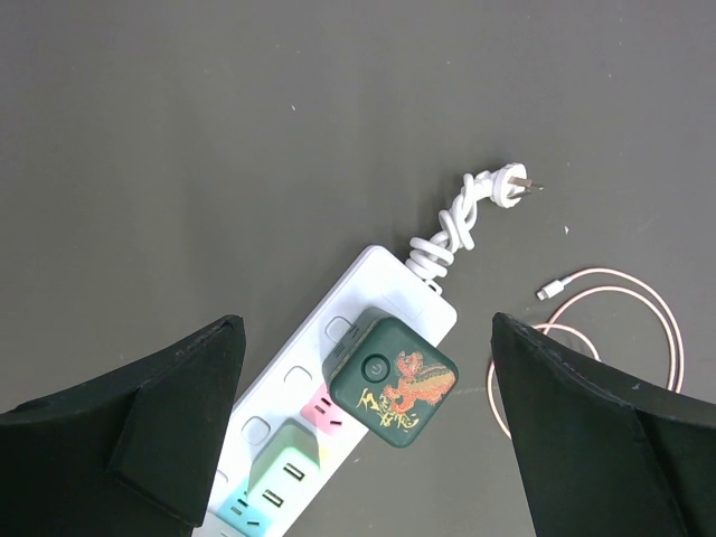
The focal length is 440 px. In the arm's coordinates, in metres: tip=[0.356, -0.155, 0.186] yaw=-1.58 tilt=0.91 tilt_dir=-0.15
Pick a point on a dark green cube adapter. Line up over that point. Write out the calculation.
Dark green cube adapter: pixel (392, 379)
Spot straight below the gripper: (331, 305)
Error right in the picture ≈ 0.027 m
Error up in the picture ≈ -0.037 m
Picture right, in the arm's axes = (cos(yaw), sin(yaw)) = (cos(-1.58), sin(-1.58)) = (-0.009, -1.000)
Picture up, in the arm's axes = (-sin(yaw), cos(yaw)) = (1.000, -0.009)
Move = error right × picture right + error up × picture up = 0.027 × (-0.009, -1.000) + (-0.037) × (1.000, -0.009) = (-0.037, -0.027) m
Target = tip + move = (0.356, -0.155) + (-0.037, -0.027) = (0.319, -0.182) m
Distance to move = √((-0.037)² + (-0.027)²) = 0.046 m
Lined up before moving (within 0.02 m)? 0.046 ≥ 0.02, so no
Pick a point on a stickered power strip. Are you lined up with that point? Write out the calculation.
Stickered power strip: pixel (289, 388)
Spot straight below the gripper: (331, 305)
Error right in the picture ≈ -0.027 m
Error up in the picture ≈ -0.052 m
Picture right, in the arm's axes = (cos(yaw), sin(yaw)) = (cos(-1.58), sin(-1.58)) = (-0.009, -1.000)
Picture up, in the arm's axes = (-sin(yaw), cos(yaw)) = (1.000, -0.009)
Move = error right × picture right + error up × picture up = -0.027 × (-0.009, -1.000) + (-0.052) × (1.000, -0.009) = (-0.052, 0.027) m
Target = tip + move = (0.356, -0.155) + (-0.052, 0.027) = (0.304, -0.128) m
Distance to move = √((-0.052)² + 0.027²) = 0.059 m
Lined up (within 0.02 m)? 0.059 ≥ 0.02, so no
